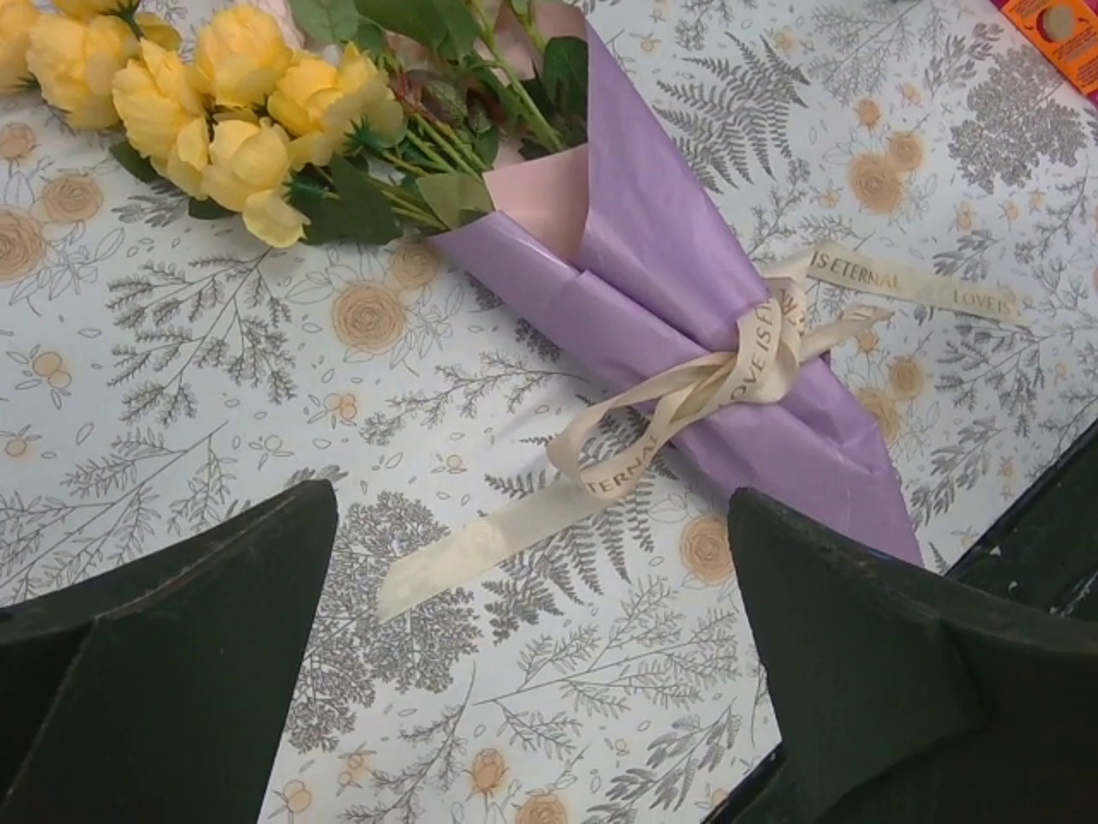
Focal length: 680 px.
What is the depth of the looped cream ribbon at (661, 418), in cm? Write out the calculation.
True span ≈ 25.2 cm
Endpoints: (418, 604), (805, 310)
Apparent span = √((805 - 418)² + (604 - 310)²) = 486 px
Distance = focal length · true span / apparent span = 680 · 25.2 / 486 = 35.3 cm
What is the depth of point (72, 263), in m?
0.338
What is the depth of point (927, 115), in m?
0.497
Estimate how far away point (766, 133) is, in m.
0.457
